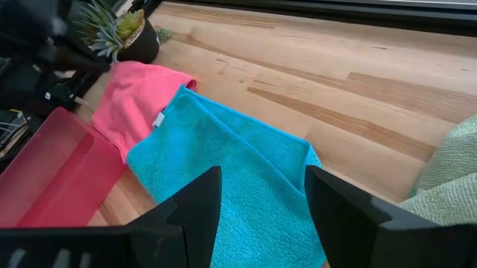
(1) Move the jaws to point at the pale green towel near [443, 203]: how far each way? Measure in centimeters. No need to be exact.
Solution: 12 cm to the right / 4 cm down
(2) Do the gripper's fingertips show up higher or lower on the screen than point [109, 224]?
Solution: higher
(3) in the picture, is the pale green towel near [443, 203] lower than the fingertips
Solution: yes
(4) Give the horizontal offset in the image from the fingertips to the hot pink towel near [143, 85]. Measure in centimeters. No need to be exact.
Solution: 18 cm to the left
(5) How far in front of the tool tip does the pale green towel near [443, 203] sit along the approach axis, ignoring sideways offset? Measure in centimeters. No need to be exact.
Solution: roughly 3 cm
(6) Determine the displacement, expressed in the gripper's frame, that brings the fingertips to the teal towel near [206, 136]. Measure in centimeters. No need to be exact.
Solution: 6 cm to the left / 6 cm down / 21 cm forward
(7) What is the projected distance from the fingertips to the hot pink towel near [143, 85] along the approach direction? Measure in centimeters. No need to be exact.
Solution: roughly 31 cm
